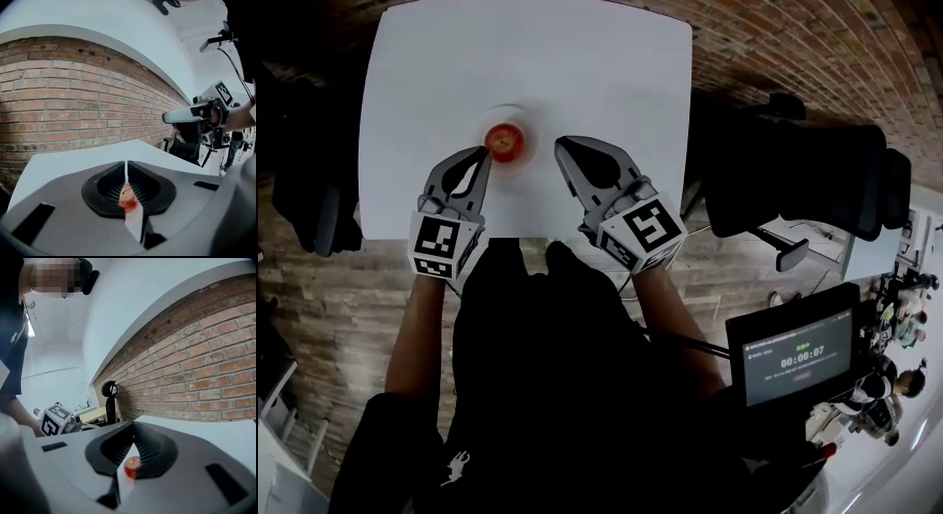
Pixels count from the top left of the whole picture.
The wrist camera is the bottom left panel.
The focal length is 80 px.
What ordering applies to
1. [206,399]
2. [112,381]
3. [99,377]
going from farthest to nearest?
[99,377], [112,381], [206,399]

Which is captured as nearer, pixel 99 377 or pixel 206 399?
pixel 206 399

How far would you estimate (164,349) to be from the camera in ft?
1.294

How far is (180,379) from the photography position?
356 millimetres

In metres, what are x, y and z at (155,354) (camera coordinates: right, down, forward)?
(0.178, -0.207, 0.452)

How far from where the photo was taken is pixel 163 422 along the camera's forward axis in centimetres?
45.2

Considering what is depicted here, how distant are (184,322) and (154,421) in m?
0.654

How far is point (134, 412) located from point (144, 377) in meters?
0.402

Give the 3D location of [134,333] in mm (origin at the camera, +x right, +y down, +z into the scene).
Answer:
(41, -388, 494)

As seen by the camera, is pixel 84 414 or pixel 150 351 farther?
pixel 84 414

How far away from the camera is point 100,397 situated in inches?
71.98

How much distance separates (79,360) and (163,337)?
252.2 cm

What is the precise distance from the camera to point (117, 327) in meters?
0.494

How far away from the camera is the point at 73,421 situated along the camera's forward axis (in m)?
0.179

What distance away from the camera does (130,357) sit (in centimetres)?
65.4

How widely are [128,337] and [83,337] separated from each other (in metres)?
1.971

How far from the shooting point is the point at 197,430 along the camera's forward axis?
0.810 feet
